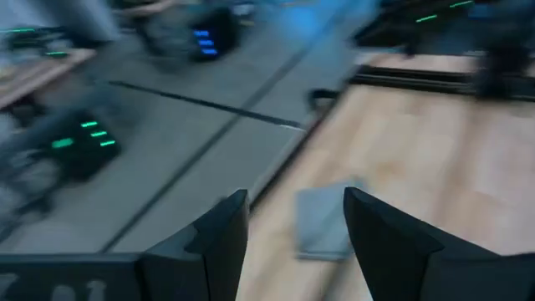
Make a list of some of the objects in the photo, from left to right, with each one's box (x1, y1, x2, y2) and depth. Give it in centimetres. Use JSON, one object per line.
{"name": "black box with lights", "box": [0, 27, 70, 59], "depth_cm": 242.3}
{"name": "black box with lights", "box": [48, 111, 120, 181], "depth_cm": 234.1}
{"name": "black box with lights", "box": [190, 8, 239, 61], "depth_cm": 333.8}
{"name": "gray cloth", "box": [295, 181, 364, 261], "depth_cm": 53.0}

